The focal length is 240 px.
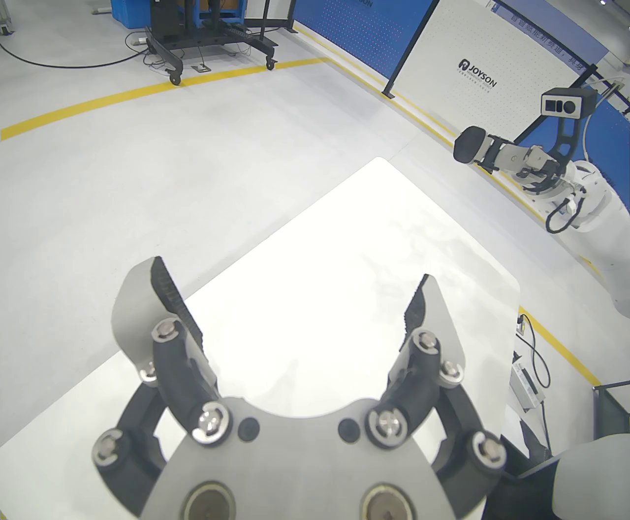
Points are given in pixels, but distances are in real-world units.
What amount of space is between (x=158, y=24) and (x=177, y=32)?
5.22 inches

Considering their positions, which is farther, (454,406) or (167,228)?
(167,228)

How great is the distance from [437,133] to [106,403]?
330.7 centimetres

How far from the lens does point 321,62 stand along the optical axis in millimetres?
2593

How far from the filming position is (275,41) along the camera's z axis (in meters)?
2.519

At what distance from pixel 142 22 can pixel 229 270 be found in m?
2.826

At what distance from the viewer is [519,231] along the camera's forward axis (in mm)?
2116

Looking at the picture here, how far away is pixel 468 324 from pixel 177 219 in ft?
3.862

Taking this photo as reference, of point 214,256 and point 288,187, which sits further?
point 288,187

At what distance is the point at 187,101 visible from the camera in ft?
5.067

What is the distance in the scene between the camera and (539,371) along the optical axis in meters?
1.346

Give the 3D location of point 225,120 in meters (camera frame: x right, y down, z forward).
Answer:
(-0.507, -0.966, 1.555)

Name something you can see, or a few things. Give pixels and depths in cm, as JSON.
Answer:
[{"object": "small box", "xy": [525, 385], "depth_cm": 119.9}]

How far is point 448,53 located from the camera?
2126 mm

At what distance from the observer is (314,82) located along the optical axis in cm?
224.8

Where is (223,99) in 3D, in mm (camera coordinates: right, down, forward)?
(-564, -1205, 1673)

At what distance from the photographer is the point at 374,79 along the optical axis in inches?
104.74

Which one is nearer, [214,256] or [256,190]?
[214,256]
